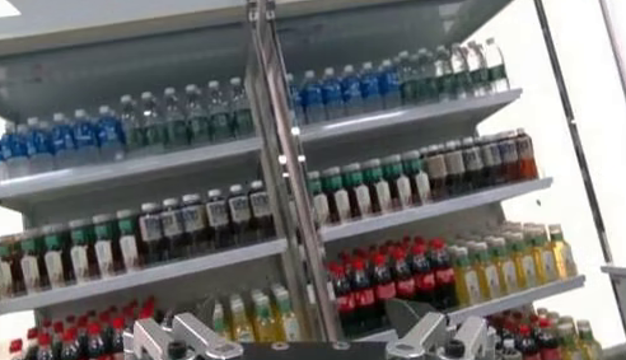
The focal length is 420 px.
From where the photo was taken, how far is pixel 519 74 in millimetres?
2234

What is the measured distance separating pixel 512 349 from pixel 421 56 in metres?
1.050

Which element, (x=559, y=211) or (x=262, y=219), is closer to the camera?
(x=262, y=219)

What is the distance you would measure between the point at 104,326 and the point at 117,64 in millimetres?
856

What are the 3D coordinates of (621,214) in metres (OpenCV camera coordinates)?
(1.559, 0.179, 2.253)

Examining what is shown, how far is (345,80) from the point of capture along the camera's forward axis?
4.913ft

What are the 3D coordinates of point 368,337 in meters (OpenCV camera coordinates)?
(0.169, 0.489, 1.295)

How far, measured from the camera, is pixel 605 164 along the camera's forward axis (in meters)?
2.272

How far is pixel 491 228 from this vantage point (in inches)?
66.93

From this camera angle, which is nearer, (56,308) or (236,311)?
(236,311)

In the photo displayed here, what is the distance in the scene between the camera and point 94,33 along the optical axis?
1168 millimetres

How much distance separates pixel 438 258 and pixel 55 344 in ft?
3.955

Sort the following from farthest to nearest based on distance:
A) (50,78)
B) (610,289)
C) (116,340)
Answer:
(610,289) → (50,78) → (116,340)

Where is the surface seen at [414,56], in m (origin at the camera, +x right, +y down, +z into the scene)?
(0.368, -0.452, 1.611)

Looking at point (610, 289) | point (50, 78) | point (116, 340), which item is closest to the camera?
point (116, 340)

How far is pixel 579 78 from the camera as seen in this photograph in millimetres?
2317

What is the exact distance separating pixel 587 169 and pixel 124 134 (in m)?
1.515

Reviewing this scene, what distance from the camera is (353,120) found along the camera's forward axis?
1.484m

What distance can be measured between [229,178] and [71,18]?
71.4 centimetres

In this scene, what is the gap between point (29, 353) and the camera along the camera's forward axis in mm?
1099

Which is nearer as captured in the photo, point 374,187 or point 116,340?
point 116,340

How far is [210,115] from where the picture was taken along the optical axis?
4.445 feet

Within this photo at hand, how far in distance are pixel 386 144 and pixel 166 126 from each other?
2.910 ft
